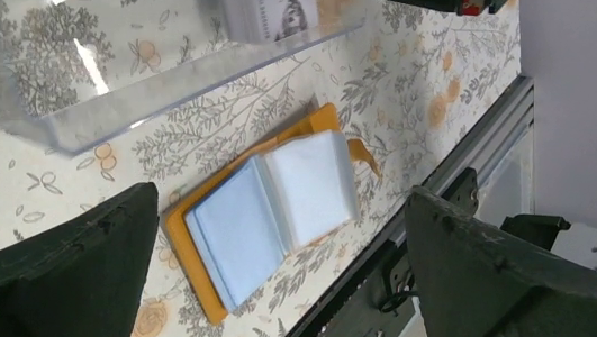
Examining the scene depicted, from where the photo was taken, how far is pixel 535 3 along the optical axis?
0.651 meters

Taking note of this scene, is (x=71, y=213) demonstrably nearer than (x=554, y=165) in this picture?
Yes

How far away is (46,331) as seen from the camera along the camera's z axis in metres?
0.082

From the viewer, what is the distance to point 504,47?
627mm

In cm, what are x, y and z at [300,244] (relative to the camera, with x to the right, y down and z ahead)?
(0.1, 5.9, 38.6)

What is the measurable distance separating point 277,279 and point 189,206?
119mm

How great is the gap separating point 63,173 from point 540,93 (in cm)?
69.5

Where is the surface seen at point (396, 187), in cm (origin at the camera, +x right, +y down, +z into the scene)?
(10.0, 1.8, 50.2)

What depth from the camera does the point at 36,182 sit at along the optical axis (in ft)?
0.788

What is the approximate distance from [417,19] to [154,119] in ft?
0.969

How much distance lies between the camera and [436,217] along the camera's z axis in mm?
119

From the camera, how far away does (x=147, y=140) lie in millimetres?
281

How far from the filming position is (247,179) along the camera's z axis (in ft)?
1.100

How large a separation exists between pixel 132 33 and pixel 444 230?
210 millimetres

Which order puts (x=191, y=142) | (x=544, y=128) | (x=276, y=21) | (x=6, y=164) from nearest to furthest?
(x=6, y=164) → (x=276, y=21) → (x=191, y=142) → (x=544, y=128)

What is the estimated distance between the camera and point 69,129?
245mm

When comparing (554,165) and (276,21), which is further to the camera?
(554,165)

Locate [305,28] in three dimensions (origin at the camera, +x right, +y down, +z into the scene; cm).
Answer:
(0.4, -8.6, 29.1)

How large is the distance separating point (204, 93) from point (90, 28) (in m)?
0.081

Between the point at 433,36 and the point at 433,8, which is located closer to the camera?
the point at 433,8

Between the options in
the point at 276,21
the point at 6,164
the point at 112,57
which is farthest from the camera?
the point at 276,21

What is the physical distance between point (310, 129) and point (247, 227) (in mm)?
86

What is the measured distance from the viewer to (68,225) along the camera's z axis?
4.22 inches
